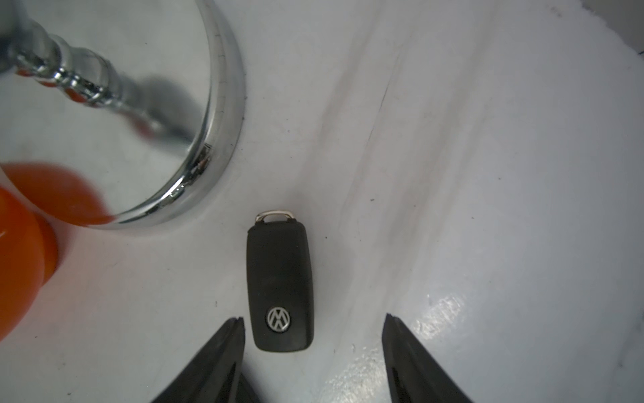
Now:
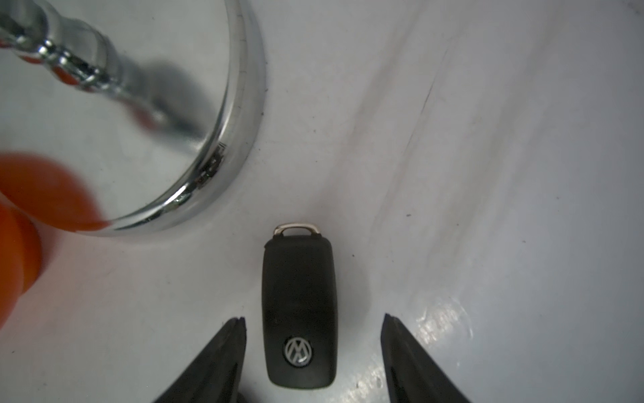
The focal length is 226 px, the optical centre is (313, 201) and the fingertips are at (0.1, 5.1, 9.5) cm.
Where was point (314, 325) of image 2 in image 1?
[291, 294]
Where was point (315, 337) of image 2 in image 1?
[292, 305]
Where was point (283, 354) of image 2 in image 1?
[266, 322]
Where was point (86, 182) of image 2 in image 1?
[94, 183]
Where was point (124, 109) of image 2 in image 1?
[124, 120]
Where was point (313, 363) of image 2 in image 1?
[291, 328]
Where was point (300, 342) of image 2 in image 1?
[280, 311]
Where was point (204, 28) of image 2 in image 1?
[189, 47]
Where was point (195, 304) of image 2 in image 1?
[191, 287]
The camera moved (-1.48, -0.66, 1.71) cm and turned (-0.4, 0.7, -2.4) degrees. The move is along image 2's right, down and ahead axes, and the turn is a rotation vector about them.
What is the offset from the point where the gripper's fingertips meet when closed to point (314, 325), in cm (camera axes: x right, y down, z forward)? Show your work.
In image 1: (291, 294)
Lens distortion: small
With the camera's turn undone = (291, 294) rotated by (0.4, -0.7, 2.4) degrees = (284, 291)
Disparity in y = 291 - 325 = -34 px
Pixels from centre = 291 - 201 = 90 px
Depth = (focal length × move down - pixels from centre × move ahead) / disparity = (226 × (-0.66) - 90 × 1.71) / (-34) = (-149.16 - 153.9) / (-34) = -303.06 / (-34) = 8.9 cm
Right of the camera ≈ 0.1 cm
Down from the camera ≈ 4.5 cm
From the fingertips = (right, down, depth) - fingertips = (0.1, 4.5, 8.9) - (0.1, 5.1, 9.5) = (0.0, -0.6, -0.6) cm
Between the fingers? yes
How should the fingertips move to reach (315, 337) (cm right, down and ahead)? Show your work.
In image 1: (292, 305)
Lens distortion: small
With the camera's turn undone = (292, 305) rotated by (0.4, -0.7, 2.4) degrees = (285, 302)
Disparity in y = 302 - 337 = -35 px
Pixels from centre = 302 - 201 = 101 px
Depth = (focal length × move down - pixels from centre × move ahead) / disparity = (226 × (-0.66) - 101 × 1.71) / (-35) = (-149.16 - 172.71) / (-35) = -321.87 / (-35) = 9.2 cm
Right of the camera ≈ 0.1 cm
Down from the camera ≈ 5.1 cm
From the fingertips = (right, down, depth) - fingertips = (0.1, 5.1, 9.2) - (0.1, 5.1, 9.5) = (0.0, 0.0, -0.3) cm
Between the fingers? yes
